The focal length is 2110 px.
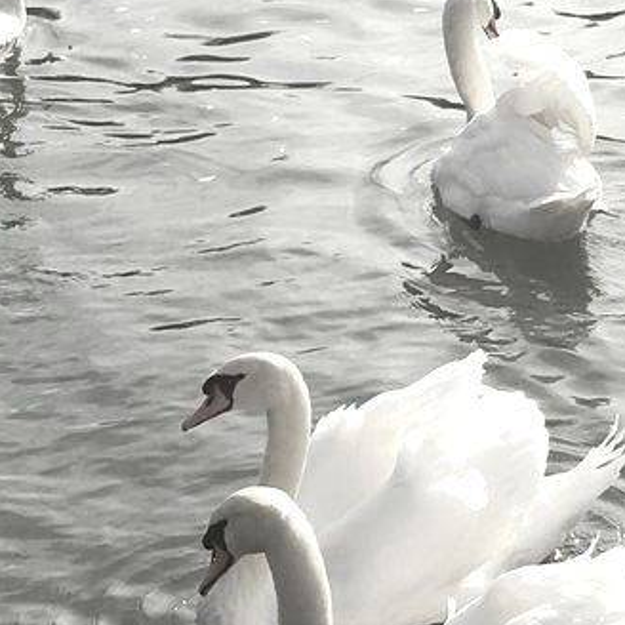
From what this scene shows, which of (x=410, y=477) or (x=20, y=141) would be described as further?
(x=20, y=141)

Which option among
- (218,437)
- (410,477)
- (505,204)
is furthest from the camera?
(505,204)

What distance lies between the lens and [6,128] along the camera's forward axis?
13499 millimetres

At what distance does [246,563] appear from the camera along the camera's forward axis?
7.88m

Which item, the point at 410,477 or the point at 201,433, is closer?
the point at 410,477

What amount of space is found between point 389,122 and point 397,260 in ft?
7.46

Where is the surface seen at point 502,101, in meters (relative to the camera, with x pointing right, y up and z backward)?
(1.08, 1.20, -12.03)

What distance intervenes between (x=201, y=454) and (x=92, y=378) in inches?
35.9

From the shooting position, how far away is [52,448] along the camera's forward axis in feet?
30.7

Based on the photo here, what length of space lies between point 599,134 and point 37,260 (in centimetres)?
397

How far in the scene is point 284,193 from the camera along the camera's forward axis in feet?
41.1

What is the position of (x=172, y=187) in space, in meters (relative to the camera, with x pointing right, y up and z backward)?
(-0.83, 0.74, -12.58)

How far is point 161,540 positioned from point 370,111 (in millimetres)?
5822

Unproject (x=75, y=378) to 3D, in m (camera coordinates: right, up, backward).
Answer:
(-1.13, -0.31, -10.05)

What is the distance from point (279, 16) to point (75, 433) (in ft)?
22.5

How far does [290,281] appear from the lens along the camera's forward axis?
11.3 m

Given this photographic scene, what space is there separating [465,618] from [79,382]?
3457mm

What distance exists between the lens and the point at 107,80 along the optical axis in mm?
14412

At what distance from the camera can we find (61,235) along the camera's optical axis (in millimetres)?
11839

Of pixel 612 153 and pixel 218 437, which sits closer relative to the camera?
pixel 218 437

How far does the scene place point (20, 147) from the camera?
1316 centimetres

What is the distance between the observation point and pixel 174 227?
1199 cm

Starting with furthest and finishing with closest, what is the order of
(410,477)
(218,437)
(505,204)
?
(505,204) > (218,437) > (410,477)
